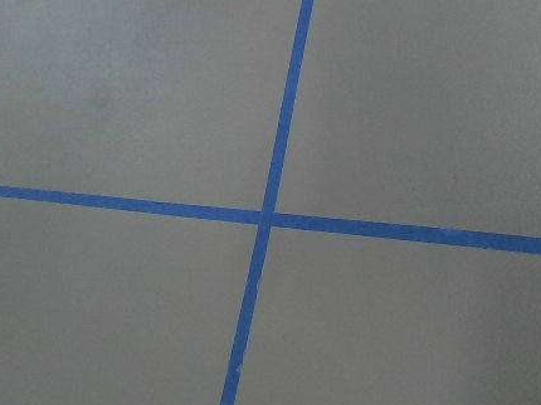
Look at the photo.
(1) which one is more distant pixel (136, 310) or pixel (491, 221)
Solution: pixel (136, 310)
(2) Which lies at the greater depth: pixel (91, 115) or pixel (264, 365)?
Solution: pixel (91, 115)
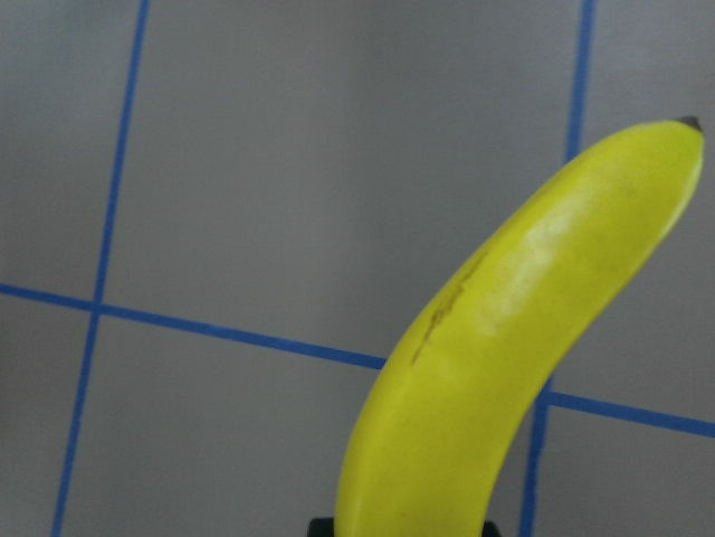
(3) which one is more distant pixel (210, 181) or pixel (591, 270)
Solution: pixel (210, 181)
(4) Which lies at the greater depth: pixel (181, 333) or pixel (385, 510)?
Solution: pixel (181, 333)
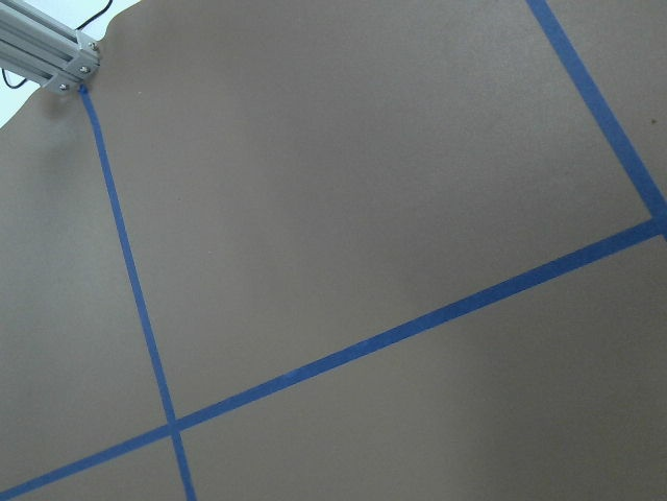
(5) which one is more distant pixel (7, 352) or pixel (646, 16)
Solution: pixel (7, 352)
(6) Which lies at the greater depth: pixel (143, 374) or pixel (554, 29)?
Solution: pixel (143, 374)
